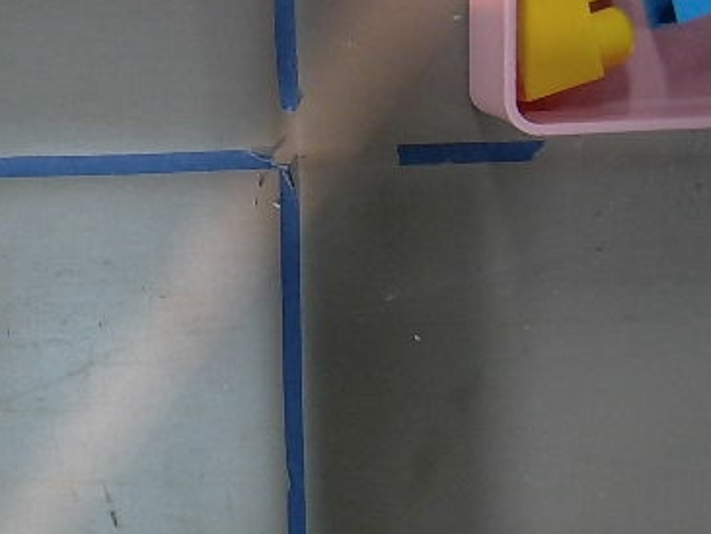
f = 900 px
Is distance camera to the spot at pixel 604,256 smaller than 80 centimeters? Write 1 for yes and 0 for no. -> 1
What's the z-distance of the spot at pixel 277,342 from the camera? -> It's roughly 47.8 centimeters from the lens.
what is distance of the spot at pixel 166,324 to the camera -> I'd estimate 47.0 centimeters.
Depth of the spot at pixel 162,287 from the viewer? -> I'd say 46.7 centimeters.
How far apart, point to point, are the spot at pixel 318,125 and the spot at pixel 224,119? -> Around 4.7 centimeters, point to point.
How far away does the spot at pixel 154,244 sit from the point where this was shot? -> 46.3 centimeters or so.
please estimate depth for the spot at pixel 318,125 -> The spot at pixel 318,125 sits about 46.2 centimeters away.
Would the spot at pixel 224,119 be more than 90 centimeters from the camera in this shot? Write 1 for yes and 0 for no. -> 0
